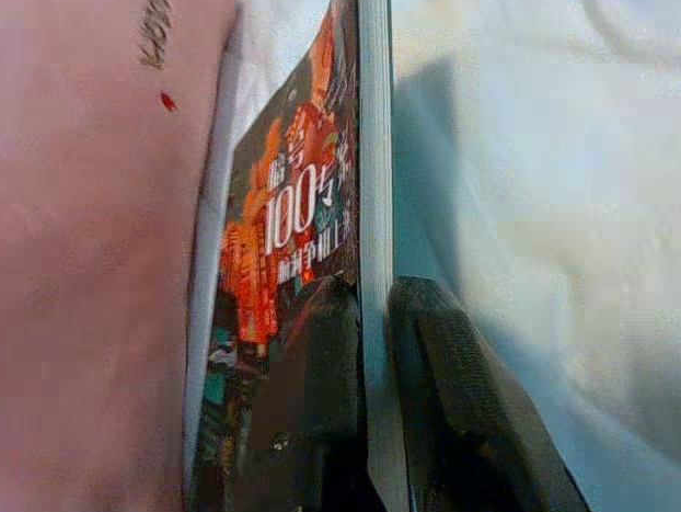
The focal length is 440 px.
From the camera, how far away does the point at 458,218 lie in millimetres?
138

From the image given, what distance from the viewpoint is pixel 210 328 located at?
22.8cm

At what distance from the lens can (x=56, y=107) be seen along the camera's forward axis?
0.673 ft

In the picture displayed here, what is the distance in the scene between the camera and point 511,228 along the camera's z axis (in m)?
0.13

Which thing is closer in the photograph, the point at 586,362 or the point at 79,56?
the point at 586,362

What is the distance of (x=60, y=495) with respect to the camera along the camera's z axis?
6.77 inches

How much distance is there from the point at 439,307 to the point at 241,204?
174 mm

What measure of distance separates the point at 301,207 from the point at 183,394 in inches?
5.21

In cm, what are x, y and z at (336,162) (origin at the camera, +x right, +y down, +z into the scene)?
(-0.1, -2.7, 12.8)

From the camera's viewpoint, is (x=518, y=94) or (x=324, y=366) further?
(x=518, y=94)

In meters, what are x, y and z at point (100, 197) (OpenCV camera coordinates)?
(-0.114, -0.027, 0.210)

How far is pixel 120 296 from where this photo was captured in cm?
20.8

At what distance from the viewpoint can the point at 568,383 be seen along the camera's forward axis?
0.11 m

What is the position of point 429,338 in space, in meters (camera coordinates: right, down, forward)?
(0.014, 0.013, 0.071)

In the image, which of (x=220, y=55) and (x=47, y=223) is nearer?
(x=47, y=223)

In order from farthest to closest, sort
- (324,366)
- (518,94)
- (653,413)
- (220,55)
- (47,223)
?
1. (220,55)
2. (47,223)
3. (518,94)
4. (653,413)
5. (324,366)

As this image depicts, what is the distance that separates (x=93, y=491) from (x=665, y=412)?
198 mm

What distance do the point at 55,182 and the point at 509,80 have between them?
0.19 m

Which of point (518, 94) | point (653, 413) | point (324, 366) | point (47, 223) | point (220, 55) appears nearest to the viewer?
point (324, 366)

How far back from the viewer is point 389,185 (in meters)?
0.10

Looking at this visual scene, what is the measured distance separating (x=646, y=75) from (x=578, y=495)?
0.11 metres

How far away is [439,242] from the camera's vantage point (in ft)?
0.46
